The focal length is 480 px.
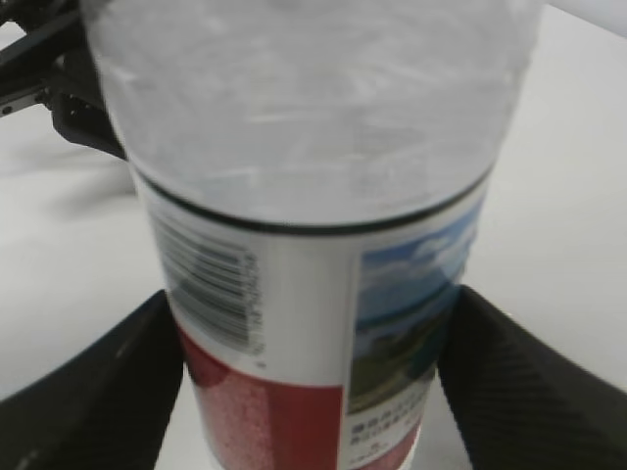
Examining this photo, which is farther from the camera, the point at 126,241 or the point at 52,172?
the point at 52,172

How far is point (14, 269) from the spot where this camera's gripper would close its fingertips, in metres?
0.186

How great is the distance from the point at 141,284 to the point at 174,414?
0.241 feet

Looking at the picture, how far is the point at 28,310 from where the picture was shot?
217 millimetres

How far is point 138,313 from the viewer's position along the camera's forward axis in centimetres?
10.3

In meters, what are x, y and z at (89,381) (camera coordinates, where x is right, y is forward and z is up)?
(-0.037, 0.078, -0.027)

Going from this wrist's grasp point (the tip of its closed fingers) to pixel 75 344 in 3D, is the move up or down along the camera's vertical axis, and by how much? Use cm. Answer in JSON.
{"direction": "down", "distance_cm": 2.7}

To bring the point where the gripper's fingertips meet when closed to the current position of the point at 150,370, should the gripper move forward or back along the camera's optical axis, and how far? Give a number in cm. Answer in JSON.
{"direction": "back", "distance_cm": 2.4}

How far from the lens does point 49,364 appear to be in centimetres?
19.5

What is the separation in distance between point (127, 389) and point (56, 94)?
0.683 ft

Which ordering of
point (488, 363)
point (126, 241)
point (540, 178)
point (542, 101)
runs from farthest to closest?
point (542, 101) > point (540, 178) > point (126, 241) > point (488, 363)

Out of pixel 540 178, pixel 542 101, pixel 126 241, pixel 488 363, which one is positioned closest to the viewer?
pixel 488 363

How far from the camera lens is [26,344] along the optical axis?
0.202 metres

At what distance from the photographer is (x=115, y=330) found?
0.096 metres

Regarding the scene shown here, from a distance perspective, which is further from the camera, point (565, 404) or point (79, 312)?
point (79, 312)

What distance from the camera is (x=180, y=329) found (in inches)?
3.88

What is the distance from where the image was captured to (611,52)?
45.6cm

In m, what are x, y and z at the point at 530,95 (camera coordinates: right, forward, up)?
(0.170, 0.383, 0.097)

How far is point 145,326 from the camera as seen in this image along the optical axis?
9.6 cm

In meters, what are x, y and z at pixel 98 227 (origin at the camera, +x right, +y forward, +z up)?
(-0.117, 0.261, -0.005)

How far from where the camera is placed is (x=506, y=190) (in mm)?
283

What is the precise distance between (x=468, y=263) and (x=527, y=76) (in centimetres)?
25.2

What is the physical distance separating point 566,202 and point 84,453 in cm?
27.1

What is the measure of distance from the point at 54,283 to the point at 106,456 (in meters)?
0.177

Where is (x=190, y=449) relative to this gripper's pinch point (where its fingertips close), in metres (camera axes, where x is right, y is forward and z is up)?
(-0.041, 0.043, -0.053)

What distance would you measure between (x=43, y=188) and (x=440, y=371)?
263 mm

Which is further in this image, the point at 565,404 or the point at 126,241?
the point at 126,241
